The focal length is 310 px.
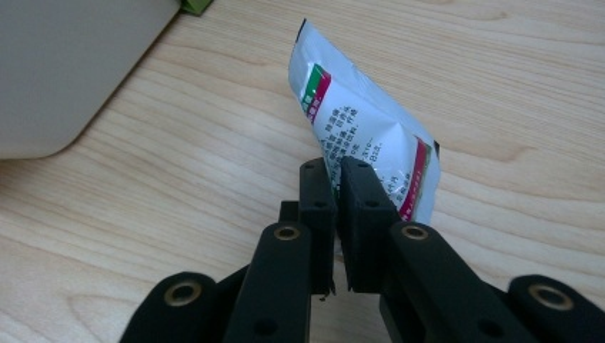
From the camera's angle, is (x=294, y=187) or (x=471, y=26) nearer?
(x=294, y=187)

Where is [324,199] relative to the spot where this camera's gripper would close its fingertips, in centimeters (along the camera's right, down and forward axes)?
(-0.3, 0.1, -3.2)

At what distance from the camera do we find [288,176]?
134 mm

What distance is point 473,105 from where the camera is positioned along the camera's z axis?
0.16 m

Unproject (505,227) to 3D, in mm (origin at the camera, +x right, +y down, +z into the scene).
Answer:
(84, 24, 128)

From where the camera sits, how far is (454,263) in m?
0.06

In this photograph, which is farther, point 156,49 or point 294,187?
point 156,49

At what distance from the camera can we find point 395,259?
68 mm

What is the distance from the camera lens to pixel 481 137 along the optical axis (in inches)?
5.80

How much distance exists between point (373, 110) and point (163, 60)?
0.404 ft

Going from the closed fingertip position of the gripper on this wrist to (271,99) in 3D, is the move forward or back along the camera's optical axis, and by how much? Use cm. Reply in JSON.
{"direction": "forward", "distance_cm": 4.0}

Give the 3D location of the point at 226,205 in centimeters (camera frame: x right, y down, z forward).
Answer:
(-3.1, 1.4, 12.7)

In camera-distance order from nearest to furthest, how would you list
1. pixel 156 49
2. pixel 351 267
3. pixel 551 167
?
pixel 351 267
pixel 551 167
pixel 156 49

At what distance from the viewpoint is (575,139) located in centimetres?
14.9

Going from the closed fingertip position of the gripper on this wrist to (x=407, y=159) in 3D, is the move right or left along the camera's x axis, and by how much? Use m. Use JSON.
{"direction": "right", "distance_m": 0.023}

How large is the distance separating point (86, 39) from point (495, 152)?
184 mm

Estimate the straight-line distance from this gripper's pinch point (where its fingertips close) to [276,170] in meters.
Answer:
0.03

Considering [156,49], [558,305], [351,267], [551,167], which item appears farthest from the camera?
[156,49]

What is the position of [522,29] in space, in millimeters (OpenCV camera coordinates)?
(133, -85, 185)

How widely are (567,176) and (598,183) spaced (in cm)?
1.3

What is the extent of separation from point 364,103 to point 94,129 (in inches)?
4.84

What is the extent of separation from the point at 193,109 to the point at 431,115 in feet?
0.38

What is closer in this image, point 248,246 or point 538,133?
point 248,246

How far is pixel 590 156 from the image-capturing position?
0.476ft

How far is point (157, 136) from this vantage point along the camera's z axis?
0.14m

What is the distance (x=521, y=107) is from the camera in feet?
0.52

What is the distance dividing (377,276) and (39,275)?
0.12 metres
